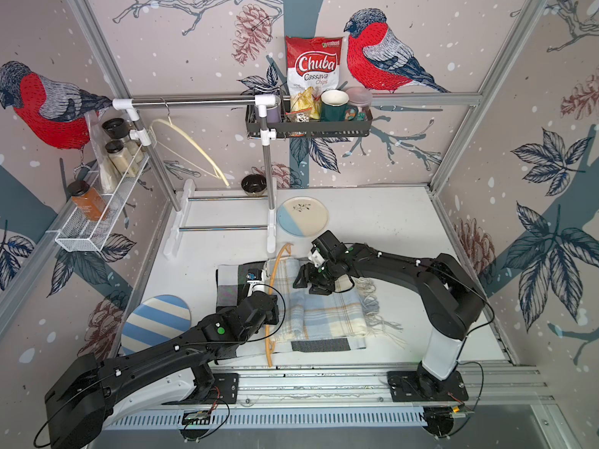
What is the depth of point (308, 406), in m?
0.723
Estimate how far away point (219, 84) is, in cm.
92.9
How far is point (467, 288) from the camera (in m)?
0.508
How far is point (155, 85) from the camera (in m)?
0.922
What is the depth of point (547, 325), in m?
0.742
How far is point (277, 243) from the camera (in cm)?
104.1
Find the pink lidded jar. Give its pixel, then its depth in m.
(360, 97), 0.858 m
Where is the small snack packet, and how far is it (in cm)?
(298, 115), 85.9 cm
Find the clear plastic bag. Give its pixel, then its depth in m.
(110, 182), 0.724 m
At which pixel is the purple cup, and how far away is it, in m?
(274, 114), 0.833 m
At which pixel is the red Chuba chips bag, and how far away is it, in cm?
(313, 64), 79.8 cm
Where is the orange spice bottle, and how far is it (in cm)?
(90, 201), 68.0 cm
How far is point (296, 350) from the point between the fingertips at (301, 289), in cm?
17.4
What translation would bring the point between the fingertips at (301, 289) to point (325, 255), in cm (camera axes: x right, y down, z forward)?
6.2, -12.8, -12.0
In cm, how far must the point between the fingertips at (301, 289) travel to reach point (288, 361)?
20.6
